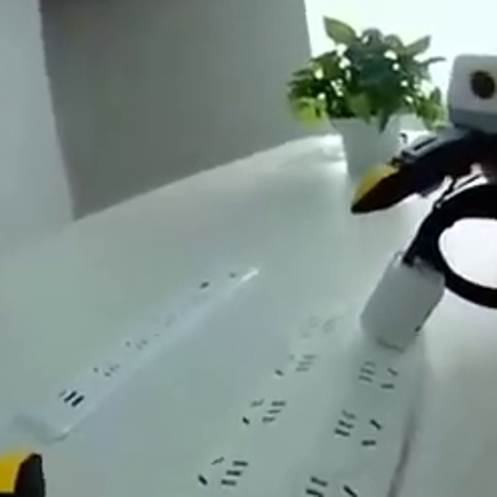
the strip near column 302, row 449 range from camera (centimetres): 18.3
approx. length of the charger near column 399, row 298 (centimetres): 5.5
estimated 3D distance, the charger near column 399, row 298 to the strip near column 302, row 449 (centimetres): 10.7
the charger near column 399, row 298 camera depth (centimetres): 24.3
